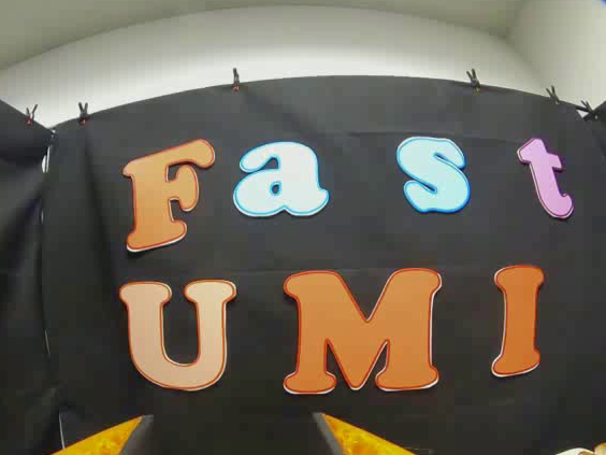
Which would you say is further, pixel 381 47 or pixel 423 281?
pixel 381 47

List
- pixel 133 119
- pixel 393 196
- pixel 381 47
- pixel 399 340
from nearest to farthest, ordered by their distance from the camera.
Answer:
pixel 399 340
pixel 393 196
pixel 133 119
pixel 381 47

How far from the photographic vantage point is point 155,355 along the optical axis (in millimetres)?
770

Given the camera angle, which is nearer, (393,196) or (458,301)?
(458,301)

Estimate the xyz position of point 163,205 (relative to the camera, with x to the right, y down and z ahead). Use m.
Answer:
(-0.382, -0.077, 0.900)

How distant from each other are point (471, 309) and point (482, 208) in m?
0.27

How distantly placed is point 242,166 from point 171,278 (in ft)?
1.26

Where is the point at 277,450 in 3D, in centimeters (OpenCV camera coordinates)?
(-3.3, 59.2, 65.5)

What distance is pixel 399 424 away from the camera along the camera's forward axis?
635 mm

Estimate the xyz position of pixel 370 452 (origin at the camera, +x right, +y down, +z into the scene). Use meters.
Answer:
(0.032, 0.096, 0.106)

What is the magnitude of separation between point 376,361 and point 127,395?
2.229 ft

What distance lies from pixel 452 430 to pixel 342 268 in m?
0.51

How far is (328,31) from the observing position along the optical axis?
1.29 meters

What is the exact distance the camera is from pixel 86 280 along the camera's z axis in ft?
2.86

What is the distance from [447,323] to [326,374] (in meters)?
0.30

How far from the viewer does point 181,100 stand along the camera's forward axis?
3.345 ft

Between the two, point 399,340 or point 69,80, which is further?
point 69,80

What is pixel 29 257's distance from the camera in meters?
0.81

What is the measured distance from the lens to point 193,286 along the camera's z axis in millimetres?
805

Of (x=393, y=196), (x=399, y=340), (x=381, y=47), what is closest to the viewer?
(x=399, y=340)

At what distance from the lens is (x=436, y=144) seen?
0.82 metres

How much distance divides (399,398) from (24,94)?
8.358ft

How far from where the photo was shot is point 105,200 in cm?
93.6
